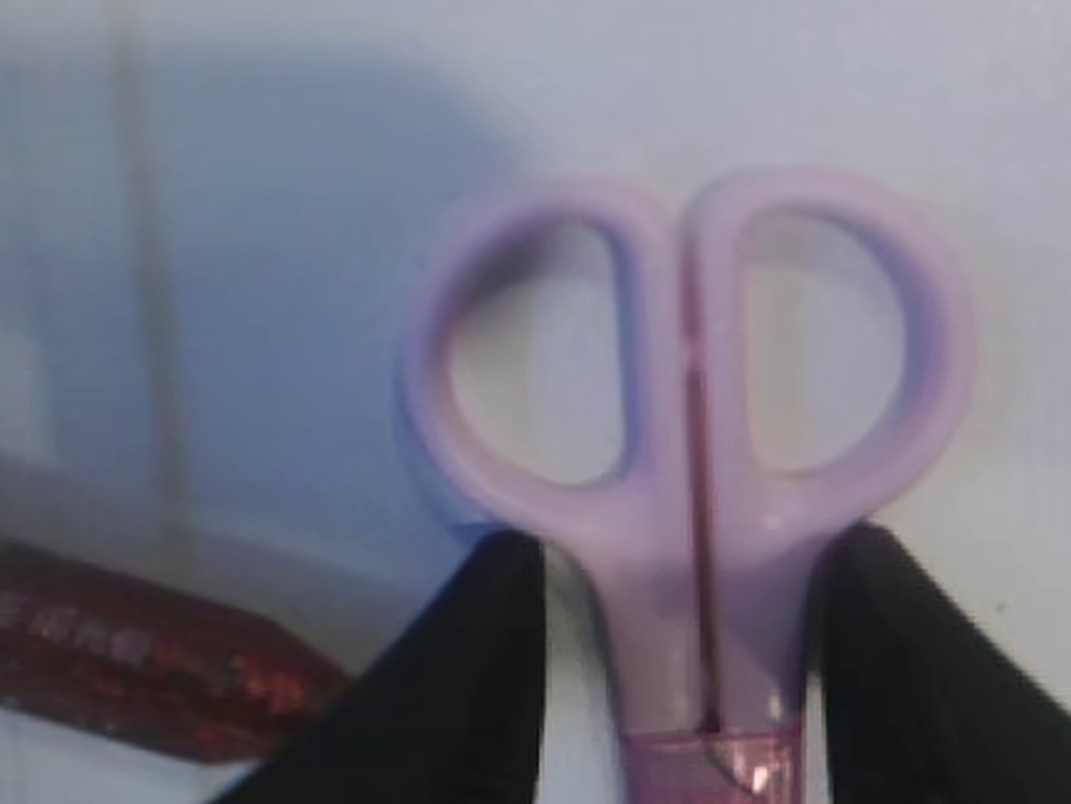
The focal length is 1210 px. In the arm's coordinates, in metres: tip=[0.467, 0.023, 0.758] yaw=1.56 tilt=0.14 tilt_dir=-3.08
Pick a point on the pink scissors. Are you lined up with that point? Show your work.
Pink scissors: pixel (686, 409)
Going straight down, the gripper lands at: (683, 612)
Error right in the image ≈ 0.000 m
Error up in the image ≈ 0.023 m
Image right, in the arm's axes = (cos(yaw), sin(yaw)) = (cos(1.56), sin(1.56)) = (0.011, 1.000)
Image up, in the arm's axes = (-sin(yaw), cos(yaw)) = (-1.000, 0.011)
Move = error right × image right + error up × image up = 0.000 × (0.011, 1.000) + 0.023 × (-1.000, 0.011) = (-0.023, 0.000) m
Target = tip + move = (0.467, 0.023) + (-0.023, 0.000) = (0.444, 0.023) m
Length of the move = √((-0.023)² + 0.000²) = 0.023 m
Lined up (within 0.02 m)? 0.023 ≥ 0.02, so no
